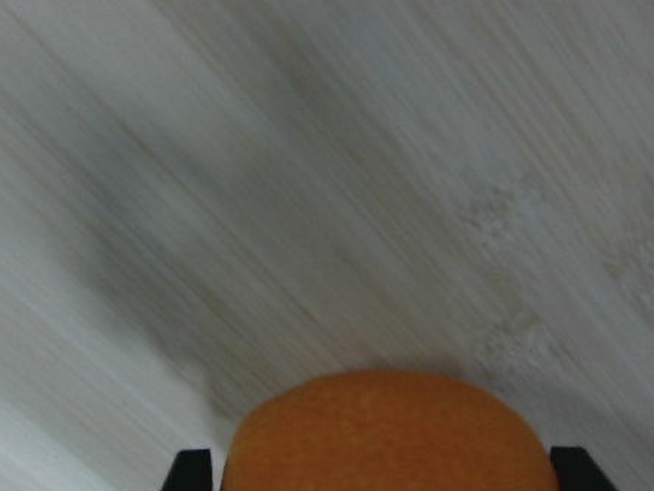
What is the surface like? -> It is a pale surface with diagonal wood grain.
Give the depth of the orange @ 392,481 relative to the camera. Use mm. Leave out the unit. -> 124
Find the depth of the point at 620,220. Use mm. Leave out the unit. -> 155
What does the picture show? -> A rounded orange object sits between two black gripper tips above a pale, wood-grained surface.
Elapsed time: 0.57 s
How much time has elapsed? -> 0.57 s
